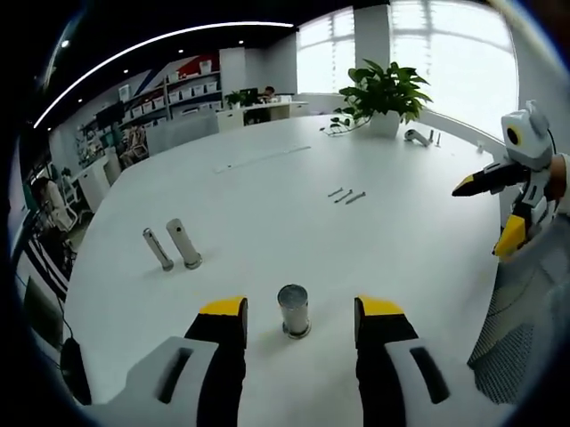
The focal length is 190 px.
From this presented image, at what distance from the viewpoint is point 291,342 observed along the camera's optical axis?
0.141 meters

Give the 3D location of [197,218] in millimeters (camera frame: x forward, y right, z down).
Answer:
(290, -172, 2)

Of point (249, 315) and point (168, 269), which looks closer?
point (249, 315)

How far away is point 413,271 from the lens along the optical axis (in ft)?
0.629

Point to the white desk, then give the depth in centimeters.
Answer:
[268,231], 26.0 centimeters

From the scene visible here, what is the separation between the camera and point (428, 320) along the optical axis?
13.9cm

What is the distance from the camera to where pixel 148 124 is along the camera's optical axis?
3198 mm

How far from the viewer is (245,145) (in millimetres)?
623

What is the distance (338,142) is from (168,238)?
580 millimetres

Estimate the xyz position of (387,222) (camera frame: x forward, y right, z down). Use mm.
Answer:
(266, 138, 9)

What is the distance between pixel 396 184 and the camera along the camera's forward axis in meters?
0.362

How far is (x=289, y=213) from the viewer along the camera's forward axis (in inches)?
11.54

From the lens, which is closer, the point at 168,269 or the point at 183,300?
the point at 183,300

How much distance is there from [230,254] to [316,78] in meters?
3.932

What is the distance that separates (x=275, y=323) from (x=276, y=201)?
0.680 feet

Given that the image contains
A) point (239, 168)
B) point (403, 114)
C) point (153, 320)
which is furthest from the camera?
point (403, 114)

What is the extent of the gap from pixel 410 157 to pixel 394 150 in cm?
6.1

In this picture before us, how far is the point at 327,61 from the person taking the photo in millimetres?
2549
